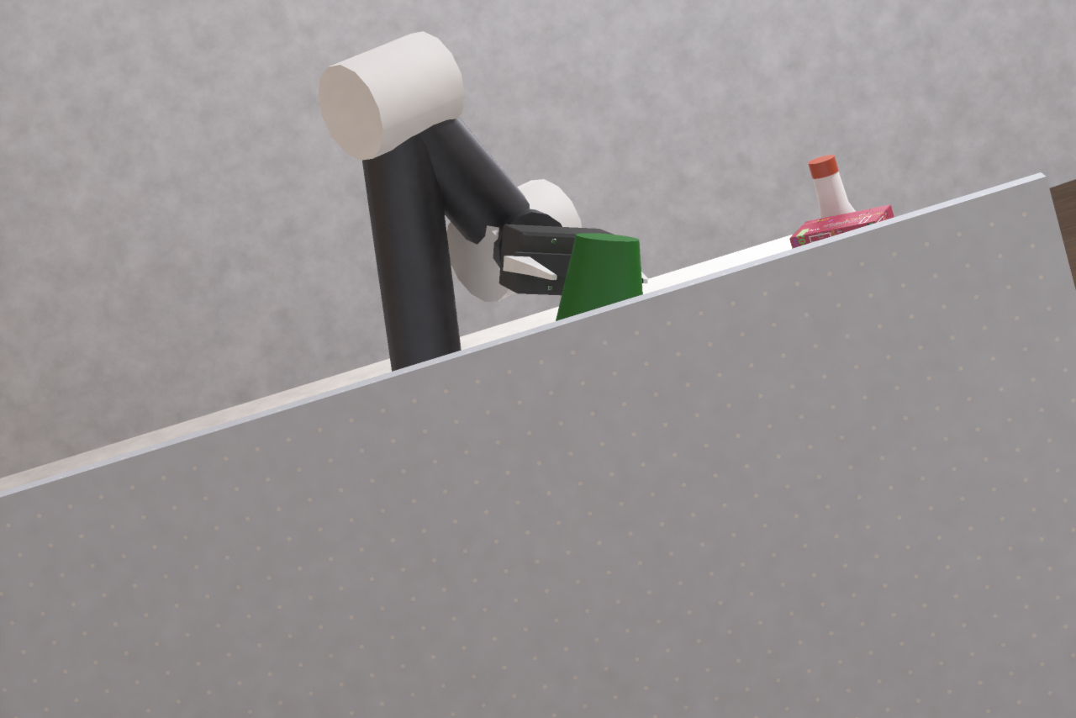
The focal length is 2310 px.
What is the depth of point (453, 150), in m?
2.22
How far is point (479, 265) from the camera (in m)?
2.31
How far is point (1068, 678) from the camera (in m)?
2.05
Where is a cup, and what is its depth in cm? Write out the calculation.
Position in the image: (600, 273)
Endpoints: (566, 277), (641, 277)
Size in the image = 641 - 566 = 75 px
Actual size ≈ 6.7 cm
Distance = focal length · actual size / size in the image = 2310 · 6.7 / 75 = 206.4 cm
